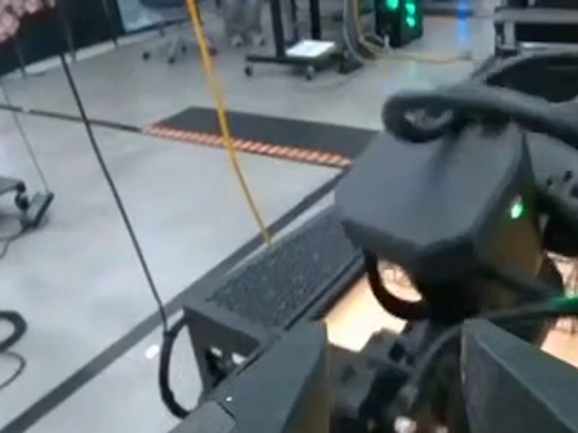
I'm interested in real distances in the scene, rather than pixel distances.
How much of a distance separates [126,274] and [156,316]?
0.347 m

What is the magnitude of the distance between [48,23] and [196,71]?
1.291 m

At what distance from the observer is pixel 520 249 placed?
0.713ft

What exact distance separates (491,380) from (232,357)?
1123 mm

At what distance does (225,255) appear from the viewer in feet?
8.108

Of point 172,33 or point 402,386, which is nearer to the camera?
point 402,386

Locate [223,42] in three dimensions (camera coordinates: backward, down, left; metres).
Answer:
(-5.600, -1.529, 0.564)

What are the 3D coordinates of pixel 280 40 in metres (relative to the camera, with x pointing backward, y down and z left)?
(-4.697, -1.306, 0.052)

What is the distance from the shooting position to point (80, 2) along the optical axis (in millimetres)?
5511

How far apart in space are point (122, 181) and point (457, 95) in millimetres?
3166

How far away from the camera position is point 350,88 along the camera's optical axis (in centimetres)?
420.1

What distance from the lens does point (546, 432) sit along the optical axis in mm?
69

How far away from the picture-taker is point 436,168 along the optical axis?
0.211 m

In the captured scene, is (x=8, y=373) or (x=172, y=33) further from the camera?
(x=172, y=33)

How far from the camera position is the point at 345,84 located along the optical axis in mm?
4303

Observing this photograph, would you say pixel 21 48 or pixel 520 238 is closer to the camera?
pixel 520 238

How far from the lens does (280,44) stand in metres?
4.694

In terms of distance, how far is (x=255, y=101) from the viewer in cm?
415.2

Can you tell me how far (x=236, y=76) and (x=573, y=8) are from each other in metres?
3.415

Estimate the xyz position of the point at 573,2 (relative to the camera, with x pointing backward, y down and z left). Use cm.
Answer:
(-153.8, -54.4, -72.4)

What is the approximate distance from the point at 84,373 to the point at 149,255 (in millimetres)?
695

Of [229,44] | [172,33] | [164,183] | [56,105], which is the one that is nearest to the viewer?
[164,183]

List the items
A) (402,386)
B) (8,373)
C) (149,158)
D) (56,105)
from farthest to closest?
(56,105)
(149,158)
(8,373)
(402,386)
